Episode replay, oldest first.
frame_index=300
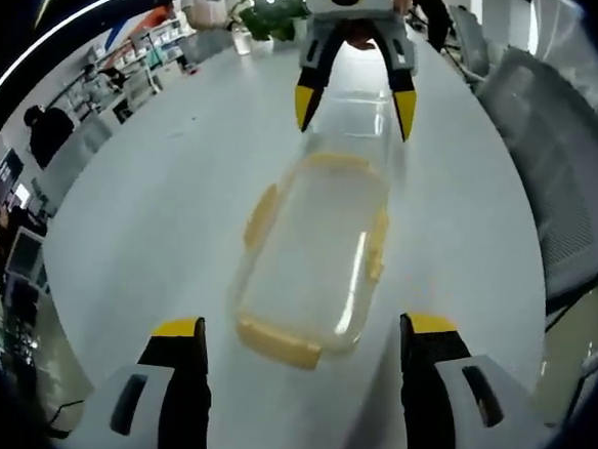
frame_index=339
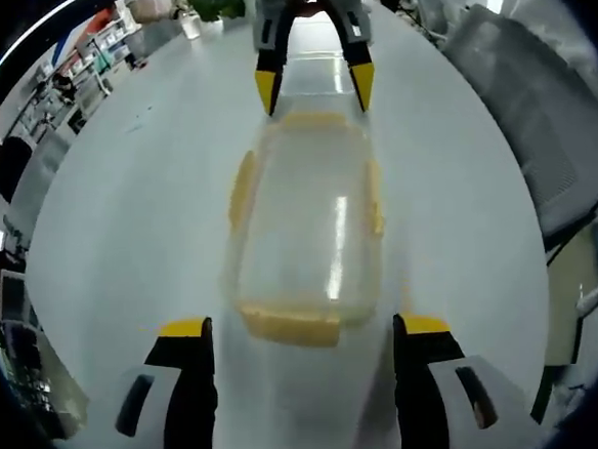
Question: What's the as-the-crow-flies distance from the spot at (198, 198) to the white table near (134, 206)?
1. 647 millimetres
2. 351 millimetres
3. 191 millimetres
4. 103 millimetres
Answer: 4

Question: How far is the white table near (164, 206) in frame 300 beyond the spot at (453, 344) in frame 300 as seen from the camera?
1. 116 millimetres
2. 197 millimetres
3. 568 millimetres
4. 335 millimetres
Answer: 2

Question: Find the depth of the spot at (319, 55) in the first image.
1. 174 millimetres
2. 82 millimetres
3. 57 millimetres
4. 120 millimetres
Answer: 1

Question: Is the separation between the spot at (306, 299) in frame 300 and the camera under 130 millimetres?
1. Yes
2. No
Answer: 2

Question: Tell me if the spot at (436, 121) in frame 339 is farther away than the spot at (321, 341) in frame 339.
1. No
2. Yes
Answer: 2

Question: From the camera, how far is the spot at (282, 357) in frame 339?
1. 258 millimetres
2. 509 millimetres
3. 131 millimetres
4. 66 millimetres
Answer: 3

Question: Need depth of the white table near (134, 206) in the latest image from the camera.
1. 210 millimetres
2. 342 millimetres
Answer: 1

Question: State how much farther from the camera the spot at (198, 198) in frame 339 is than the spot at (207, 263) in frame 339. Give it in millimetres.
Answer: 29 millimetres

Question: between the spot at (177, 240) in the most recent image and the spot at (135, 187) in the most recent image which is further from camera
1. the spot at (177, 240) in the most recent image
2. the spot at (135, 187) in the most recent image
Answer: 2

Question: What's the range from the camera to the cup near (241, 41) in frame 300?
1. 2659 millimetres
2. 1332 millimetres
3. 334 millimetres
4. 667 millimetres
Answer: 4

